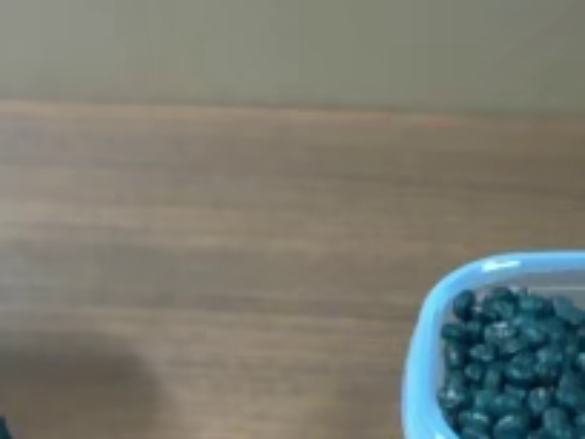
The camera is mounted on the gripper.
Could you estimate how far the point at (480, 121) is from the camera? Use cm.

60.9 centimetres.

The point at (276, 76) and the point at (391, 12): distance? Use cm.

9.1 centimetres.

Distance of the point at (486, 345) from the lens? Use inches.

11.9 inches.

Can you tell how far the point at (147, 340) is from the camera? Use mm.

433 millimetres.

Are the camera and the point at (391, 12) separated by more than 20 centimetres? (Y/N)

Y.

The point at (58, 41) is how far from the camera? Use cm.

65.4 centimetres.

